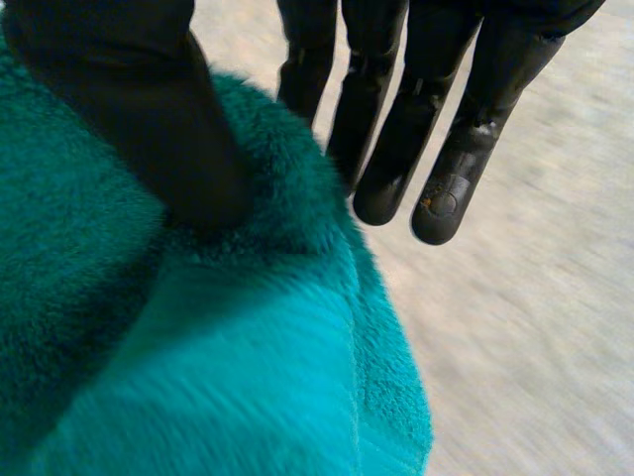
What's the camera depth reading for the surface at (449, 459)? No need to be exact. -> 0.56 m.
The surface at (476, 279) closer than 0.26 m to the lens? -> No.
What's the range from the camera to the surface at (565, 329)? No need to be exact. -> 0.51 m.
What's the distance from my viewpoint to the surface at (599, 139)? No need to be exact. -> 0.51 m.
